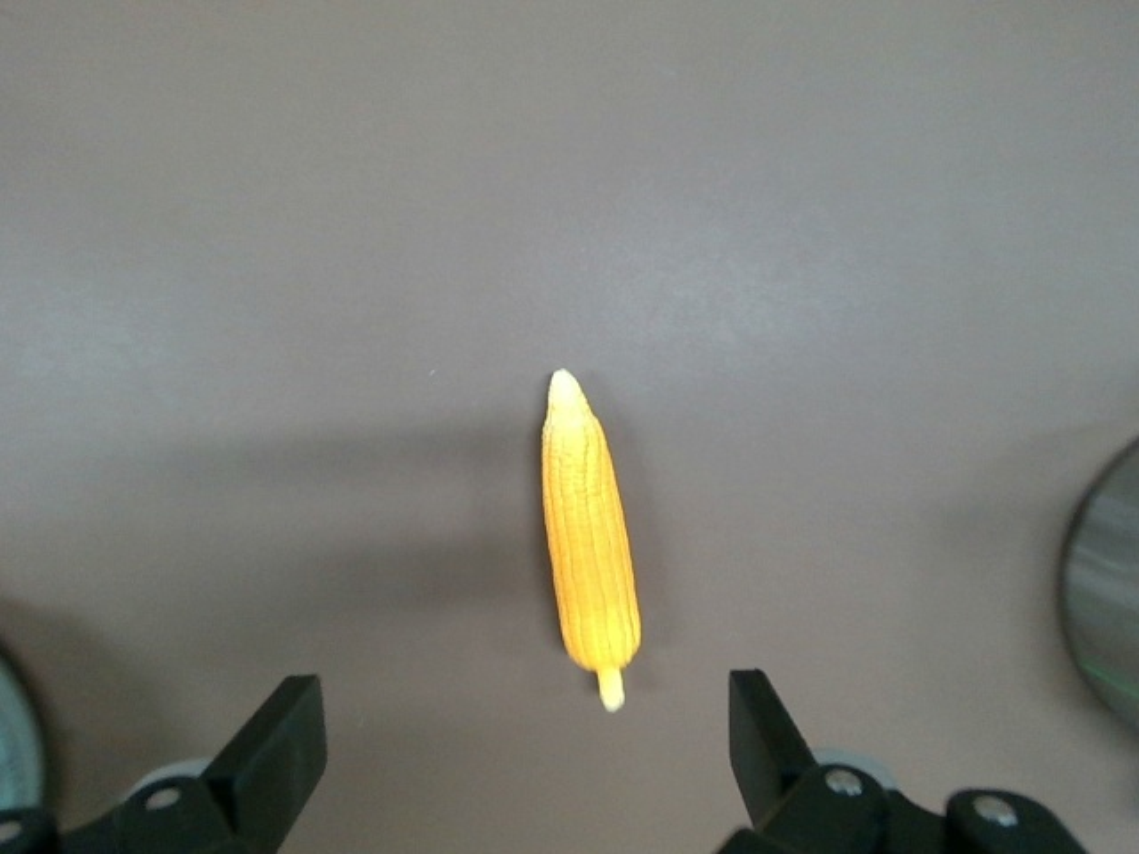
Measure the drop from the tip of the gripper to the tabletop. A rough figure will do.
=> 0.28 metres
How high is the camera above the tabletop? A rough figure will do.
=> 0.44 metres
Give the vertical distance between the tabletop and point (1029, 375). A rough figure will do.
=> 0.00 metres
